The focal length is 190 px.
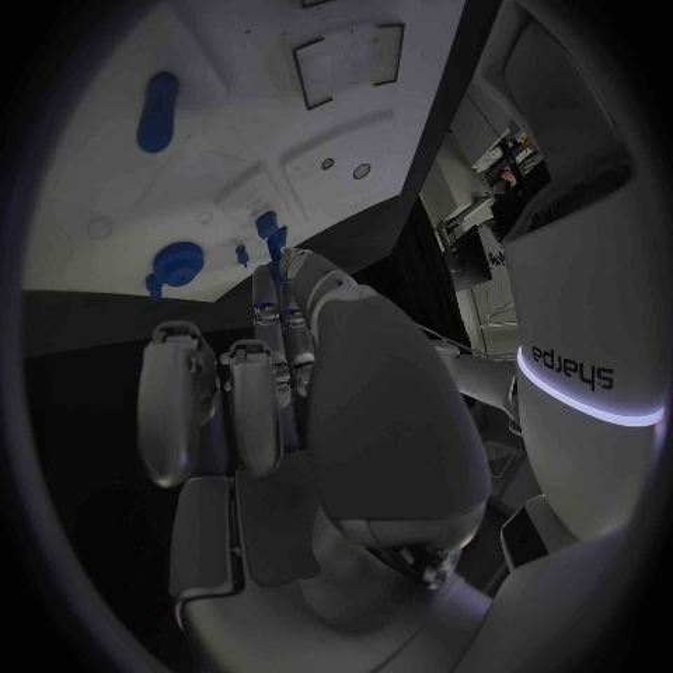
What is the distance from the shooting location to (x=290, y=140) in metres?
0.122

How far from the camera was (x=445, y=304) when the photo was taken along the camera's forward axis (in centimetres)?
119.7

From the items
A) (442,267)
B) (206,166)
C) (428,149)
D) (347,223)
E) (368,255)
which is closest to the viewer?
(206,166)

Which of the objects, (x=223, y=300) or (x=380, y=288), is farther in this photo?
(x=380, y=288)

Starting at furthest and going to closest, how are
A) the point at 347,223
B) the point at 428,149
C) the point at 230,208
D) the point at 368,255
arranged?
the point at 368,255, the point at 347,223, the point at 428,149, the point at 230,208

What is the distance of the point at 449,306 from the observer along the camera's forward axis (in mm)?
1193

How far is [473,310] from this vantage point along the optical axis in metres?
3.284

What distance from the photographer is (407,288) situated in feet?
4.046

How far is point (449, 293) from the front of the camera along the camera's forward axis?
46.64 inches

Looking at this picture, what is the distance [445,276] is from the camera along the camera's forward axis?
1.179m

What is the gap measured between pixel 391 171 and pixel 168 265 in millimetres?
286

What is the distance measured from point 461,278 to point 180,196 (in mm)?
1627

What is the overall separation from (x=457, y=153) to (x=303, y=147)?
1.572 metres

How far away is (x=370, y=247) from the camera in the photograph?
0.490 meters

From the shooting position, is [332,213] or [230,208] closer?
[230,208]

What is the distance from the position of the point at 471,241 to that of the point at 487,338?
10.573ft

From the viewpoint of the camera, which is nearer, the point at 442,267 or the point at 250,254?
the point at 250,254

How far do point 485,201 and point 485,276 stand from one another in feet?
1.553

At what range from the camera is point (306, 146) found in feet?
0.436

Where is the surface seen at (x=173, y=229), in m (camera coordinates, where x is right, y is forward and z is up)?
(-0.146, 0.128, 0.079)

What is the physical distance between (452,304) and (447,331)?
0.515ft

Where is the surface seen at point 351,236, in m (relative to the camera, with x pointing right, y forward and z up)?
(0.039, 0.368, 0.164)

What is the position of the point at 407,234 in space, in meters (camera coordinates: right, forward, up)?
(0.520, 1.181, 0.561)
